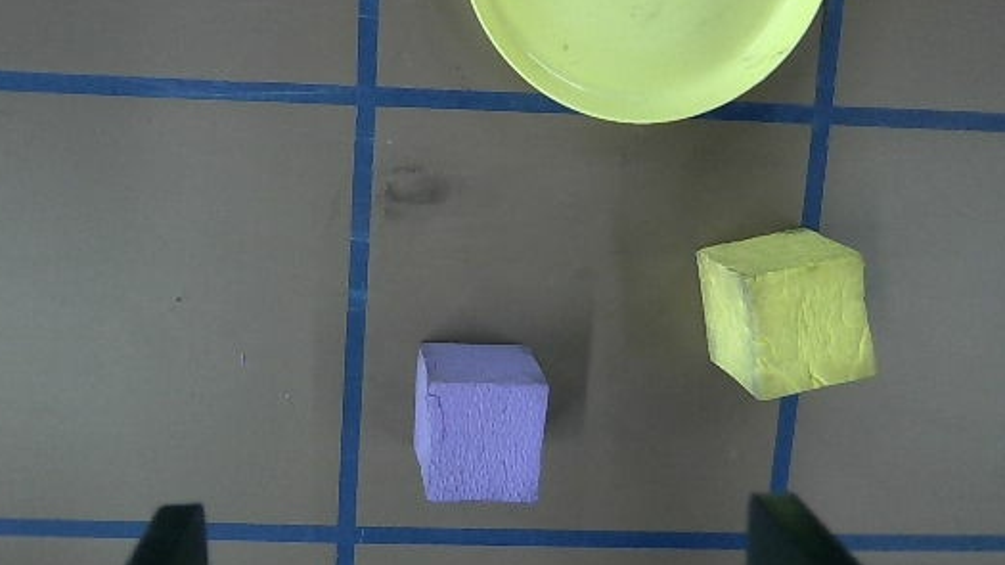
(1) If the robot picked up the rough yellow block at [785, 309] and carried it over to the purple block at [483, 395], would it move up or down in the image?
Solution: Down.
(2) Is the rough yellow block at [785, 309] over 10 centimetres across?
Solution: Nope.
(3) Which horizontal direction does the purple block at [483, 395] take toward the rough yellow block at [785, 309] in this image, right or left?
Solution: Right.
